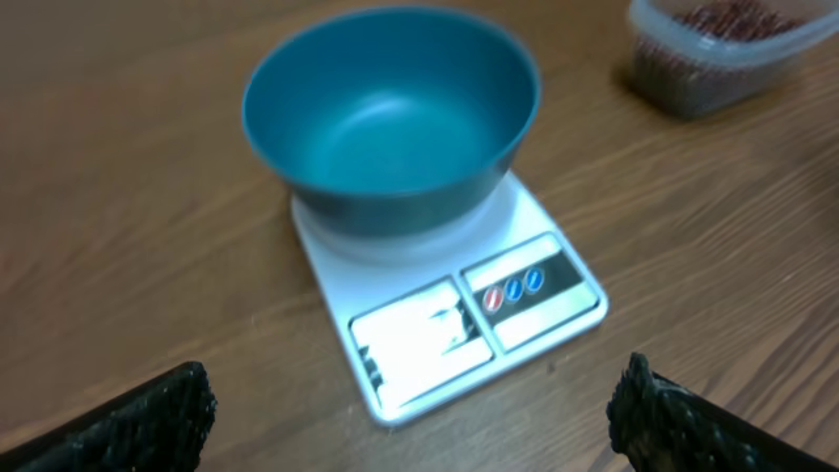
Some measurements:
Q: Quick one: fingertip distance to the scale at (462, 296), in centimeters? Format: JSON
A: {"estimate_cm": 16.2}
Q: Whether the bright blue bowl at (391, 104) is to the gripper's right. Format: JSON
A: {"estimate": false}
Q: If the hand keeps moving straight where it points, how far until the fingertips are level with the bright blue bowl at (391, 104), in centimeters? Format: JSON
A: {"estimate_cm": 26.1}
